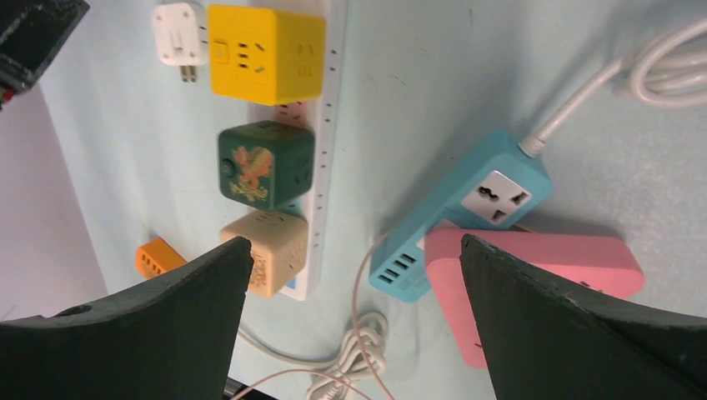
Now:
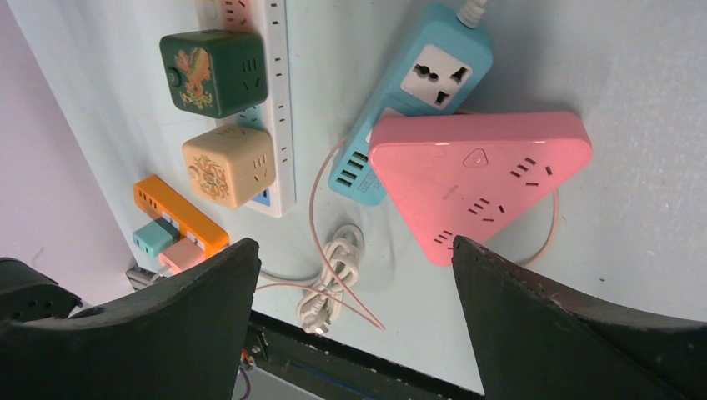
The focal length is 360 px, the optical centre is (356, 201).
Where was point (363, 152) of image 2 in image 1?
[411, 255]
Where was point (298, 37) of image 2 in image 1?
[345, 134]
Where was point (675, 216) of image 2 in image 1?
out of view
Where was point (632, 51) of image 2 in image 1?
[675, 191]
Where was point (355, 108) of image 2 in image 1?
[396, 205]
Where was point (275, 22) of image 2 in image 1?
[327, 120]
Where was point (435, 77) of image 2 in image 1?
[495, 198]
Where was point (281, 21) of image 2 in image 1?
[332, 118]
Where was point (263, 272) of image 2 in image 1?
[268, 349]
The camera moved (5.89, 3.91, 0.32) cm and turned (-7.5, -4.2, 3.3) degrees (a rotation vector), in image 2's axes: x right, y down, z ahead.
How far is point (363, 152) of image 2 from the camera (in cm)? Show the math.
Match in image 1: (411, 255)
Lens distortion: small
With the camera's turn undone = (411, 255) rotated by (7.5, 4.2, -3.3) degrees = (439, 204)
Parallax in x = 439 - 363 = 76 px
Pixels from centre = 439 - 356 = 83 px
Depth = (focal length · move right - pixels from centre · move ahead) / parallax = (360 · 5.89 - 83 · 0.32) / 76 = (2120.4 - 26.56) / 76 = 2093.84 / 76 = 27.6 cm
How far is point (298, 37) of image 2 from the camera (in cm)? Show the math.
Match in image 1: (345, 134)
Lens distortion: small
With the camera's turn undone = (345, 134) rotated by (7.5, 4.2, -3.3) degrees = (366, 84)
Parallax in x = 366 - 298 = 68 px
Pixels from centre = 366 - 356 = 10 px
Depth = (focal length · move right - pixels from centre · move ahead) / parallax = (360 · 5.89 - 10 · 0.32) / 68 = (2120.4 - 3.2) / 68 = 2117.2 / 68 = 31.1 cm
